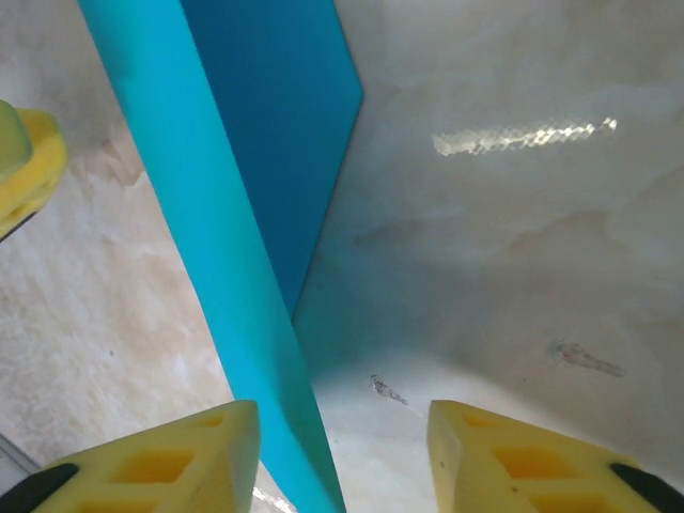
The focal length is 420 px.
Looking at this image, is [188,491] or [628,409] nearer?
[188,491]

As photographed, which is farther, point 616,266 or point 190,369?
point 190,369

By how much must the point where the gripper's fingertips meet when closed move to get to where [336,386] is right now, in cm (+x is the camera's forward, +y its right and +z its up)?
(3.5, -0.3, -0.3)

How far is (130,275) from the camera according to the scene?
18.5 cm

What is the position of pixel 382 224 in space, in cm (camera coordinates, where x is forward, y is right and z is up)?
(10.3, 1.0, 0.9)

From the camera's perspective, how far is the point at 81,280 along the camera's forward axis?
0.22 meters

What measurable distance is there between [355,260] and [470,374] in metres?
0.04

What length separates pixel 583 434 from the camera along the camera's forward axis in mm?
89

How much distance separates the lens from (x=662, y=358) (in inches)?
3.01

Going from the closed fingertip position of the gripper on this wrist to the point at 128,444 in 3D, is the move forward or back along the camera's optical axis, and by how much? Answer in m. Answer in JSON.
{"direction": "back", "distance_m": 0.022}

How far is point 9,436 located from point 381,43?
1.879 feet

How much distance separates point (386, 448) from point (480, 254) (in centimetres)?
6.8

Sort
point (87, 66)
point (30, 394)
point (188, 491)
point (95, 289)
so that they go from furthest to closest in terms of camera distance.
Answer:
point (30, 394)
point (95, 289)
point (87, 66)
point (188, 491)

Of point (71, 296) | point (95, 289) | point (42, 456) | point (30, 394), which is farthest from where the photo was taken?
point (42, 456)

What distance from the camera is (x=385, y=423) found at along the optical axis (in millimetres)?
121

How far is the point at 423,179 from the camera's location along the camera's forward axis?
0.09m

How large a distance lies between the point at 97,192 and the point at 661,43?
0.638ft

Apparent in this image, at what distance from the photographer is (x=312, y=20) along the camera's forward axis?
9.0 centimetres

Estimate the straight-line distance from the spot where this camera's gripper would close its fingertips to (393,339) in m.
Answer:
0.03

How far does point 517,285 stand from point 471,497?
4.3 cm

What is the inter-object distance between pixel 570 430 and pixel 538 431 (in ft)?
0.08

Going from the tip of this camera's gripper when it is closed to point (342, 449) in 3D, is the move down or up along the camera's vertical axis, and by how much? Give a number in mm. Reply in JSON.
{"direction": "down", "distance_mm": 25}

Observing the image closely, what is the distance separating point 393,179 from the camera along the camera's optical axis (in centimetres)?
9.7

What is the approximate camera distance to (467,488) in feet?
0.22

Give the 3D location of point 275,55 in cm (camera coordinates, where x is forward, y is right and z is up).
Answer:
(8.8, -1.4, 4.4)

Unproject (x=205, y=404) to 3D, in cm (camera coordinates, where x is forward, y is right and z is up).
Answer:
(17.8, -5.8, -6.1)
